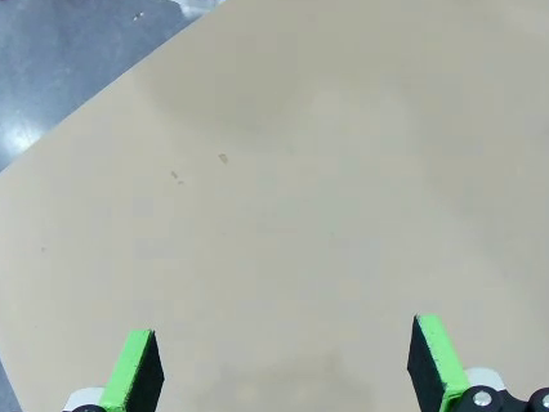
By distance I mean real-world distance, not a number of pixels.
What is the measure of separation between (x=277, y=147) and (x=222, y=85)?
0.345 ft

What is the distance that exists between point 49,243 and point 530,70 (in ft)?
1.952

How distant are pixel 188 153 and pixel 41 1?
1.923 metres

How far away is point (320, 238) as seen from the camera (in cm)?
45.5

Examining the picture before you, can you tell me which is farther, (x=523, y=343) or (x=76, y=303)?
(x=76, y=303)

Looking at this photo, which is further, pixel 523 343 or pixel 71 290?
pixel 71 290

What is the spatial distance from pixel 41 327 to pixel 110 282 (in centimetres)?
11.0

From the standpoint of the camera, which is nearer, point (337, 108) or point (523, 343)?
point (523, 343)

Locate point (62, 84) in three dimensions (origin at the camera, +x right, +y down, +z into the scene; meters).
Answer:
(-0.847, -0.486, 1.691)

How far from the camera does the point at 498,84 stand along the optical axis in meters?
0.457

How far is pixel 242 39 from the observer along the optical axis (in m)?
0.534

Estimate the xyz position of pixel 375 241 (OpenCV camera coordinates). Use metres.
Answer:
(0.098, 0.035, 0.443)

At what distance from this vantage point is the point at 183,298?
46.7 cm

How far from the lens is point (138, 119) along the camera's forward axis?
53.4 cm

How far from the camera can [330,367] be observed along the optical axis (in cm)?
42.1

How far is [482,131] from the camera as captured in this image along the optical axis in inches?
17.63

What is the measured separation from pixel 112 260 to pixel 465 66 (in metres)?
0.446

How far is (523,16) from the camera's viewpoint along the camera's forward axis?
0.470m

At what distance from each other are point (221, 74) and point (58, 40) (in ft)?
5.278

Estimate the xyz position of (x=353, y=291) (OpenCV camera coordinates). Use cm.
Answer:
(7.6, 8.2, 43.6)

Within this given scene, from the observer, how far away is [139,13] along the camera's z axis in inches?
67.63
